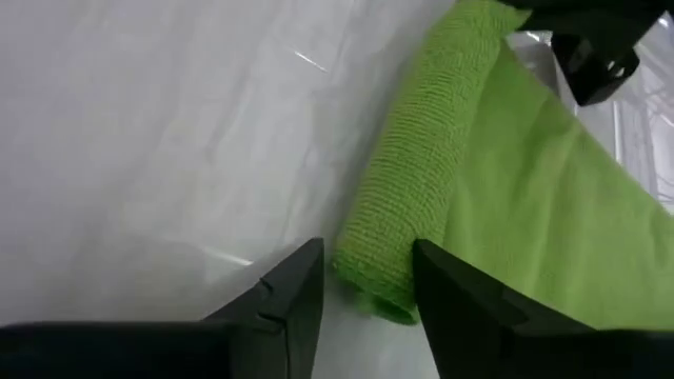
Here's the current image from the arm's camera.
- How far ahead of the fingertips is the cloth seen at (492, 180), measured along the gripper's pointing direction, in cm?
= 6.2
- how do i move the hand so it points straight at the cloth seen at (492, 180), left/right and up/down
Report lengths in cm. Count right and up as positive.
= [+6.4, +0.2]
